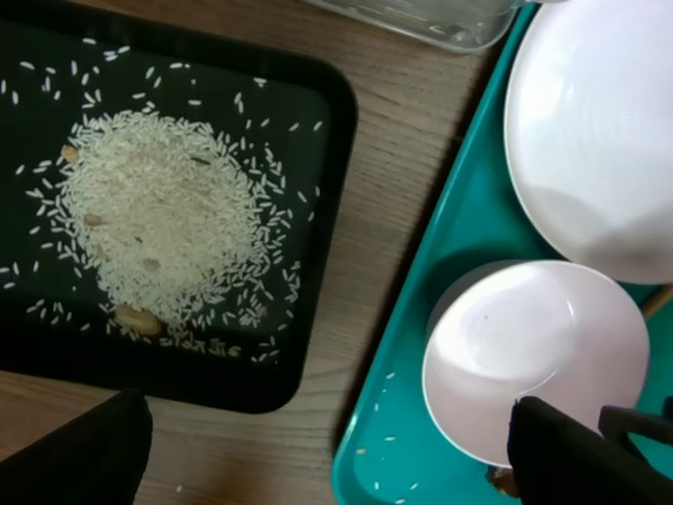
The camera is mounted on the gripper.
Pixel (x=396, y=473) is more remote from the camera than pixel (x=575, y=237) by 4.7 cm.
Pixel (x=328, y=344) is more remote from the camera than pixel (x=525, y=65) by 5.1 cm.
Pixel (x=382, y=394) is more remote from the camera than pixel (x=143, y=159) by 4.8 cm.
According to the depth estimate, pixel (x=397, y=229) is 26.6 cm from the camera.
